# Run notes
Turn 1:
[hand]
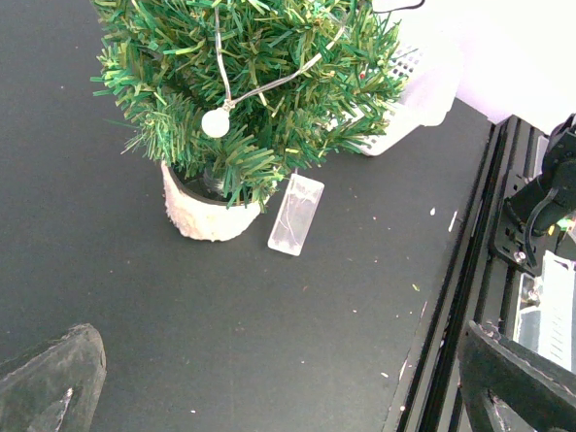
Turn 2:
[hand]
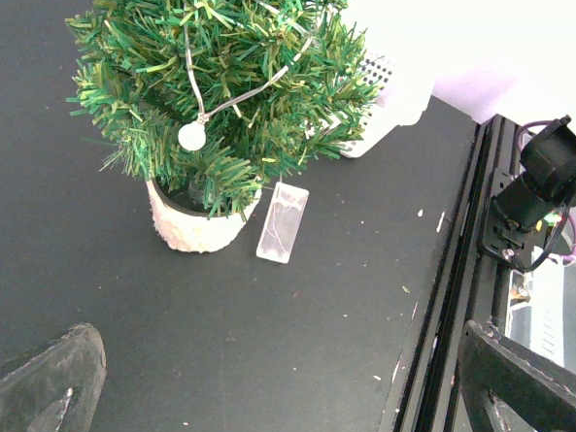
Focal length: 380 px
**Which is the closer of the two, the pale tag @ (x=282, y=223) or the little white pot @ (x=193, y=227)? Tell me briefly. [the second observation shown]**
It looks like the little white pot is nearer.

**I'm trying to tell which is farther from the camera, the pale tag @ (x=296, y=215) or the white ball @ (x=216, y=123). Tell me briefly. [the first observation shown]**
The pale tag is the farther one.

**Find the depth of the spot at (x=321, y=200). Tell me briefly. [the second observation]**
46.7 centimetres or so.

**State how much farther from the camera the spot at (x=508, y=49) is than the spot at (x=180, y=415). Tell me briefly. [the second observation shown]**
The gap is 41.6 centimetres.

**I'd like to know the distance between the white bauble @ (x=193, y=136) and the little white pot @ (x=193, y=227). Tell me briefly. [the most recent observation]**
Around 12.6 centimetres.

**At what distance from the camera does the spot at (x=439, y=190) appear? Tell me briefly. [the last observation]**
About 55.1 centimetres.

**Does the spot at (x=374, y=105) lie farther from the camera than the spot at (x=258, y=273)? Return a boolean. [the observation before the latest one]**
false

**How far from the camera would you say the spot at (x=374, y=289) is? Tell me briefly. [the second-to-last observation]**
The spot at (x=374, y=289) sits about 39.9 centimetres away.

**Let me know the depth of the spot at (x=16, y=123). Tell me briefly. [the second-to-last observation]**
About 37.7 centimetres from the camera.

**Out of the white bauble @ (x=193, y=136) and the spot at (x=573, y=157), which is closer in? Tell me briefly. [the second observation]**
The closer one is the white bauble @ (x=193, y=136).

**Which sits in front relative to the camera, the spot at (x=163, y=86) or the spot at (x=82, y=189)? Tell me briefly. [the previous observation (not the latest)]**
The spot at (x=163, y=86) is nearer.

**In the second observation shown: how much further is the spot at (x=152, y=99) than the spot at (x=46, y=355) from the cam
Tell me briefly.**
About 16.3 centimetres further away.

